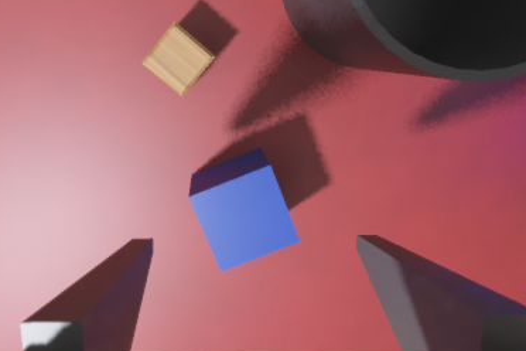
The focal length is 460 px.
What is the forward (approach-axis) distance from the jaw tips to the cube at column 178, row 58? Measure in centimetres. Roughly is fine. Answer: roughly 4 centimetres
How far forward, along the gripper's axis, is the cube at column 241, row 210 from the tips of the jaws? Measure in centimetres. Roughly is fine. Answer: roughly 3 centimetres
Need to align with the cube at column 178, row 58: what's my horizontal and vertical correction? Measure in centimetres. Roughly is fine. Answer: 3 centimetres to the left, 6 centimetres up
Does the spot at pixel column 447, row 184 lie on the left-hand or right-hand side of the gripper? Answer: right
